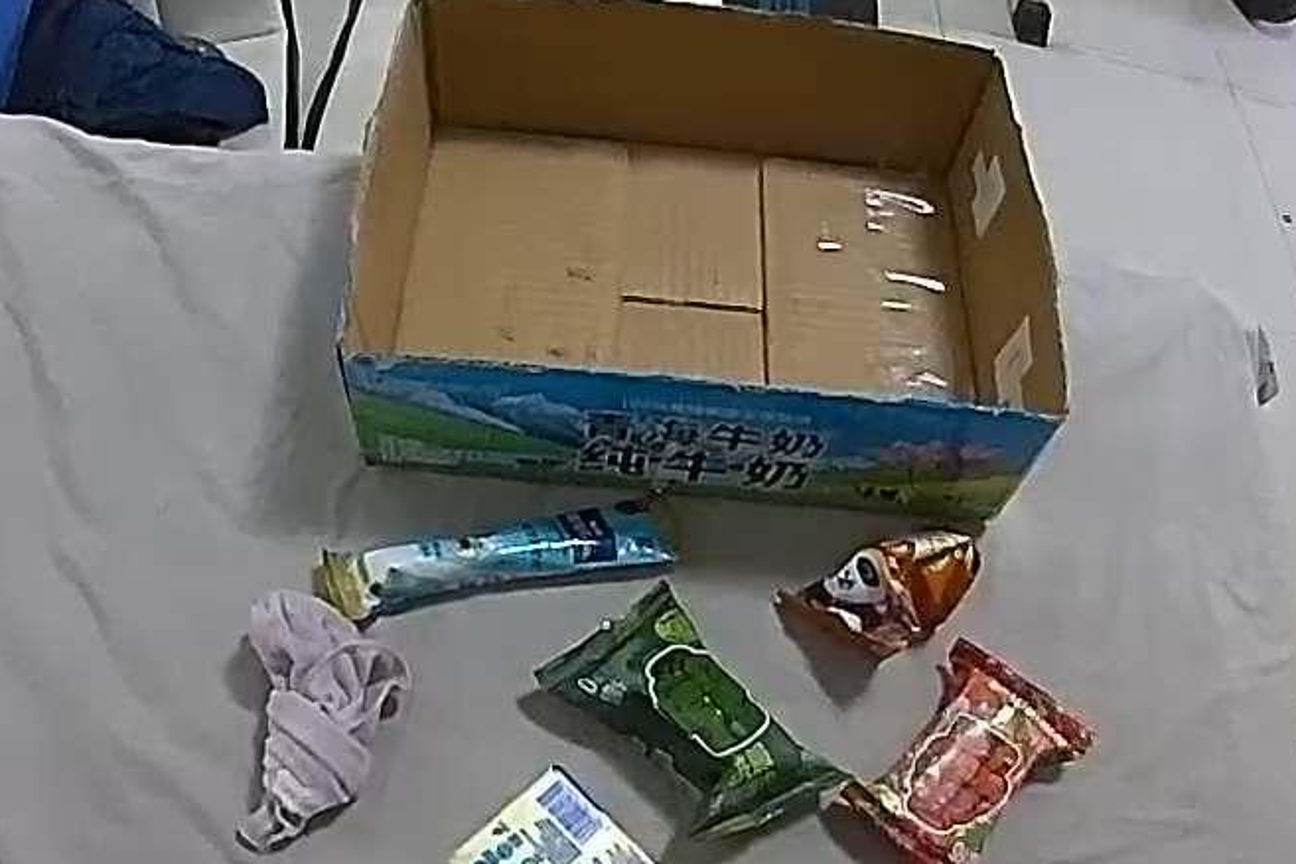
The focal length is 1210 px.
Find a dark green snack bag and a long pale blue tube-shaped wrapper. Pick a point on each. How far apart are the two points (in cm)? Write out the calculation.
Dark green snack bag: at (685, 709), depth ≈ 51.8 cm
Long pale blue tube-shaped wrapper: at (498, 559), depth ≈ 56.4 cm
Difference across the image ≈ 10.4 cm
Depth difference = 56.4 - 51.8 = 4.6 cm
Straight-line distance = √(difference across the image² + depth difference²) = √(10.4² + 4.6²) = 11.4 cm
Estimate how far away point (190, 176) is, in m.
0.680
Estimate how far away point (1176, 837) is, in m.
0.511
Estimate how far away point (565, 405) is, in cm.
52.1
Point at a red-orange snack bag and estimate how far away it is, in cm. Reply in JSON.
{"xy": [961, 766], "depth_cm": 51.6}
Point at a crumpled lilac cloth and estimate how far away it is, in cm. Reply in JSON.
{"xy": [316, 722], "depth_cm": 52.6}
